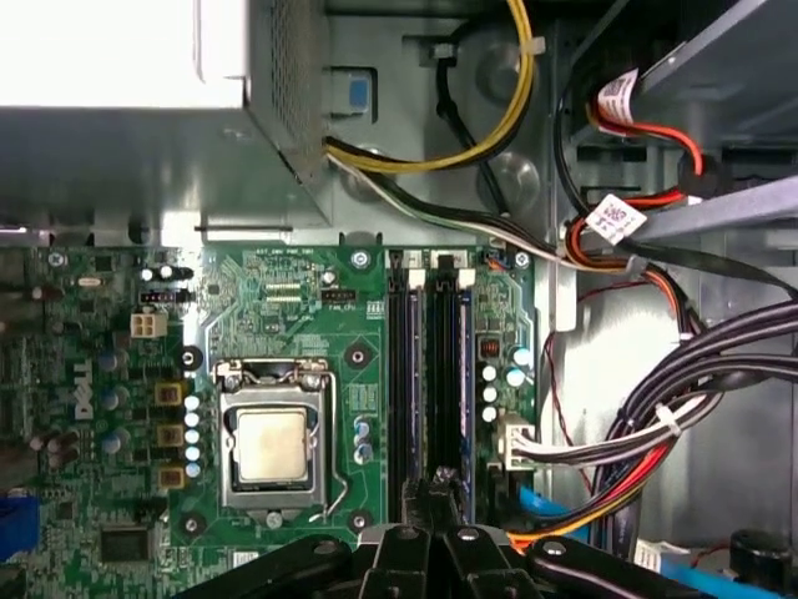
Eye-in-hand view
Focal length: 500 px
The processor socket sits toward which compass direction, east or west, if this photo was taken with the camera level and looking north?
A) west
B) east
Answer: A) west
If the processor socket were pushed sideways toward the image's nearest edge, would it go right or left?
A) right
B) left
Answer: B) left
